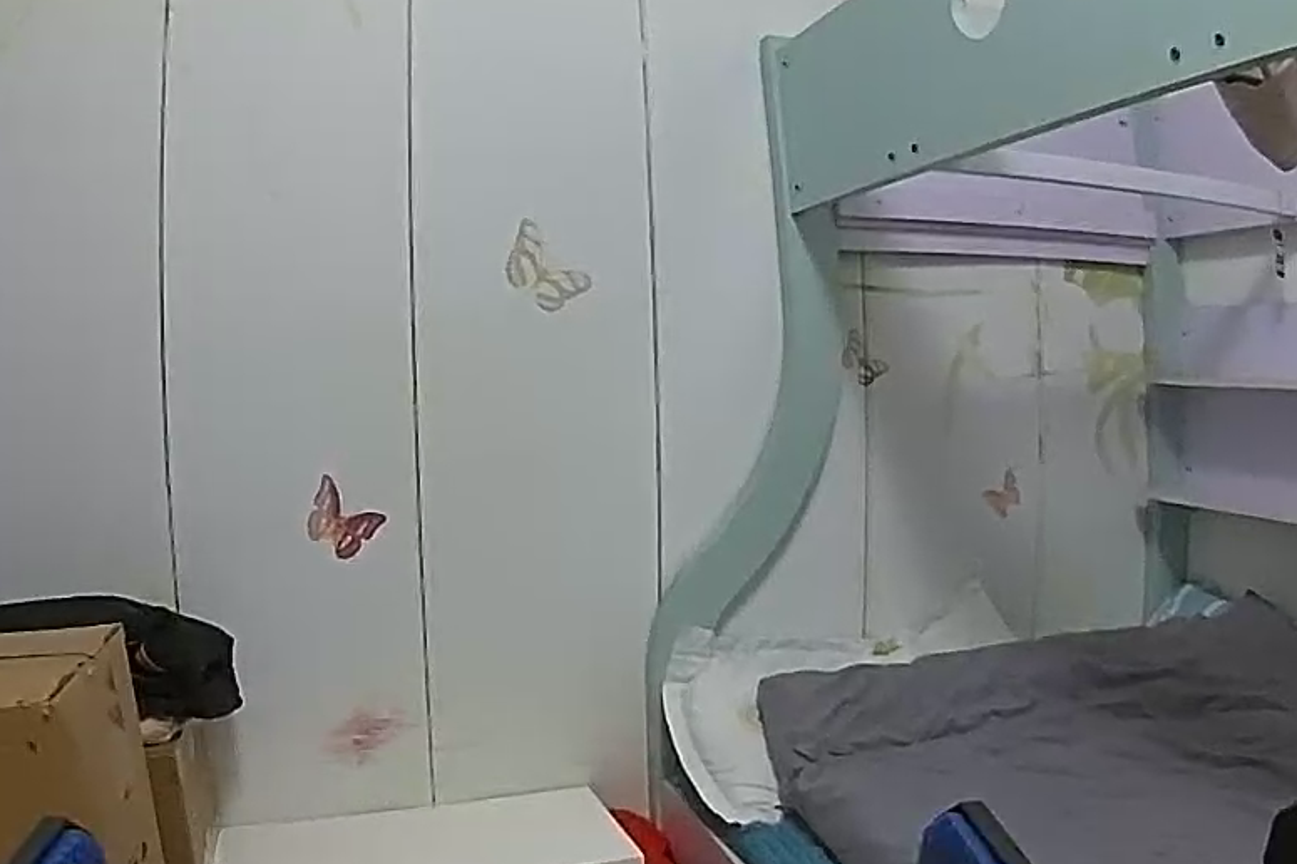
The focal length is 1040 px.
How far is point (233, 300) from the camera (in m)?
1.553
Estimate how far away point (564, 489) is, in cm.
168.9
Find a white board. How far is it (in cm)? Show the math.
Location: (529, 119)
Endpoints: (417, 377), (653, 373)
Size in pixels = √((653 - 417)² + (377 - 373)²) = 236 px
Physical size ≈ 38.7 cm
Distance = focal length × physical size / size in pixels = 1040 × 38.7 / 236 = 170.5 cm
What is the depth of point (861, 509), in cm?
178.6
